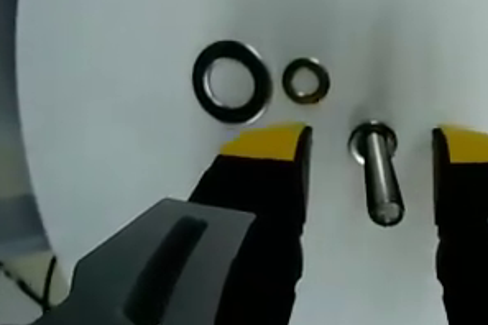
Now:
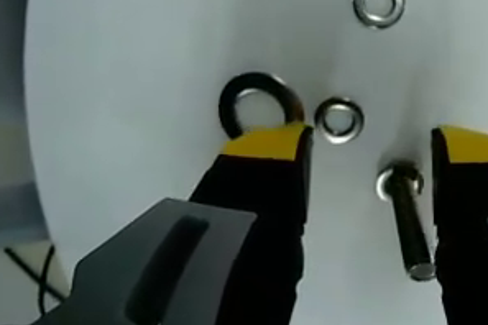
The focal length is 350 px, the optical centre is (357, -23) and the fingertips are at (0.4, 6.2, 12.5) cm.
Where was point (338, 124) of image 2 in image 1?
[305, 88]
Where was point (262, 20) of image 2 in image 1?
out of view
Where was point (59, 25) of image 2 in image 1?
[49, 27]
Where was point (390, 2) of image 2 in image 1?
out of view
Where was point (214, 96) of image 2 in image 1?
[188, 71]
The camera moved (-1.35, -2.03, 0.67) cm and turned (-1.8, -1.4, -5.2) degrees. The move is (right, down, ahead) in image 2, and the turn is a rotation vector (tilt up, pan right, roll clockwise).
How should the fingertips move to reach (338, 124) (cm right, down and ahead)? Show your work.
In image 1: (305, 88)
Lens distortion: too large to triangulate
Depth ≈ 12.9 cm
Right of the camera ≈ -0.8 cm
Down from the camera ≈ 5.8 cm
Offset = (right, down, depth) - fingertips = (-0.8, 5.8, 12.9) - (0.4, 6.2, 12.5) = (-1.2, -0.4, 0.4) cm
Between the fingers? yes
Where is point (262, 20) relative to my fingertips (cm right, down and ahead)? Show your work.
In image 1: out of view, so can't triangulate
Depth ≈ 13.3 cm
Right of the camera ≈ -3.8 cm
Down from the camera ≈ 1.7 cm
Offset = (right, down, depth) - fingertips = (-3.8, 1.7, 13.3) - (0.4, 6.2, 12.5) = (-4.2, -4.5, 0.8) cm
Between the fingers? no
